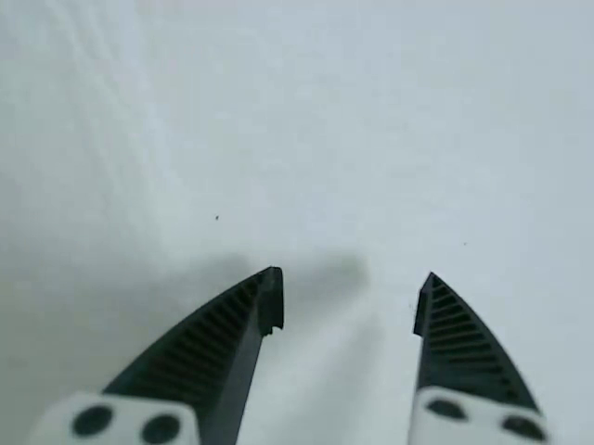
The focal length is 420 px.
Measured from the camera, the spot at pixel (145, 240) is 4.9 in away.
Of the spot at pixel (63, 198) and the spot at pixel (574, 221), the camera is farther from the spot at pixel (574, 221).
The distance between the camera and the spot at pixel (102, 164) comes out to 4.8 in.
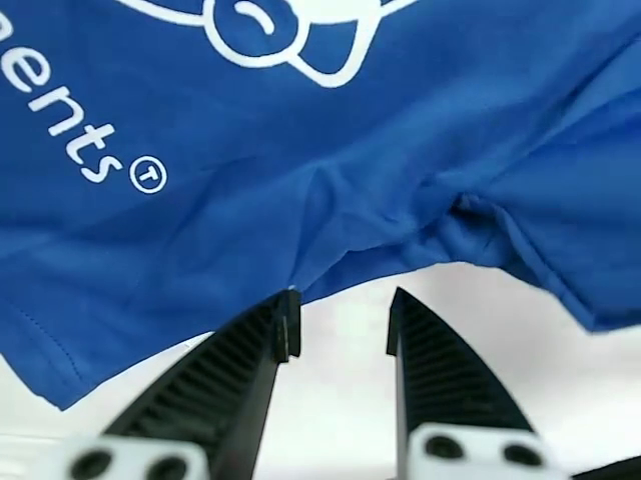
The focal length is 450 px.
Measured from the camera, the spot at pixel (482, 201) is 5.8 in away.
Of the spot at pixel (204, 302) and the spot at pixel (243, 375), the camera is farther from the spot at pixel (204, 302).
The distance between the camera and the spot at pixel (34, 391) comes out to 7.4 in.
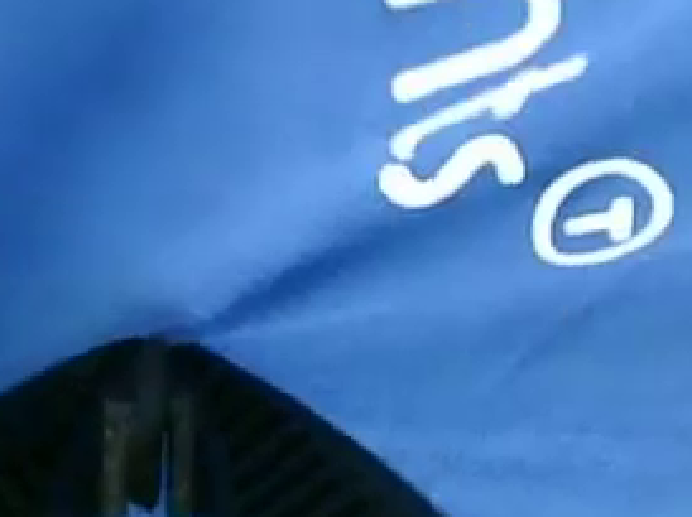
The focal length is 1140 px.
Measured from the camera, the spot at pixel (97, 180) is 4.6 in away.
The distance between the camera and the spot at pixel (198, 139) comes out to 4.7 in.
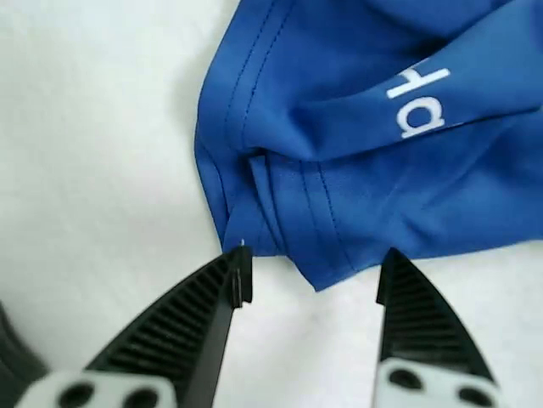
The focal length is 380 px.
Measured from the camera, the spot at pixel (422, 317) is 3.7 in away.
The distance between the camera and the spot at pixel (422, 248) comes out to 5.9 in.
